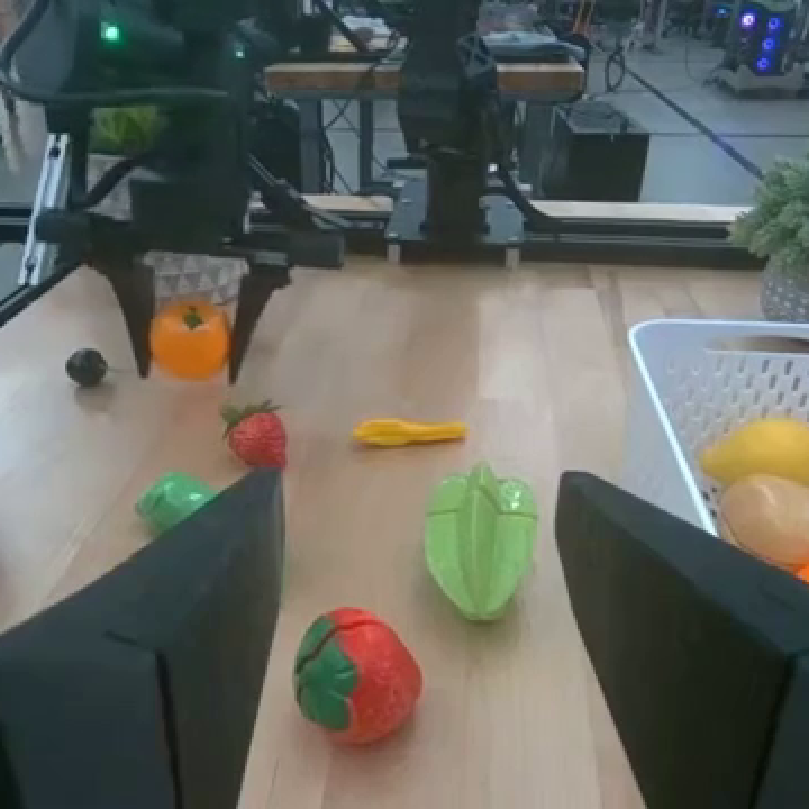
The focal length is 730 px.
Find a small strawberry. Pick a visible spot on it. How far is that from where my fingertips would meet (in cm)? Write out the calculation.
Where the fingertips would meet: pixel (420, 526), depth ≈ 10.9 cm
Small strawberry: pixel (255, 434), depth ≈ 40.0 cm
Ahead = object depth - fingertip depth = 40.0 - 10.9 = 29.1 cm
Right of the fingertips ≈ -6.2 cm
Down from the fingertips ≈ 0.0 cm
Straight-line distance = √(ahead² + right² + down²) = √(29.1² + (-6.2)² + 0.0²) = 29.8 cm
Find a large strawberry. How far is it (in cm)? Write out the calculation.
Position in the image: (356, 670)
Edges: (307, 632), (399, 724)
Size in the image = √((399 - 307)² + (724 - 632)²) = 130 px
Physical size ≈ 4.5 cm
Depth = focal length · physical size / size in the image = 730 · 4.5 / 130 = 25.3 cm
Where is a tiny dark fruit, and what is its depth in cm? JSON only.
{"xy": [86, 367], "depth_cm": 48.5}
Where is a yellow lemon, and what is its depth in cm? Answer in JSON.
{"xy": [780, 448], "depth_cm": 34.8}
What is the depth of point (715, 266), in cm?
64.5
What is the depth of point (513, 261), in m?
0.655
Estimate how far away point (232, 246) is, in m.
0.433
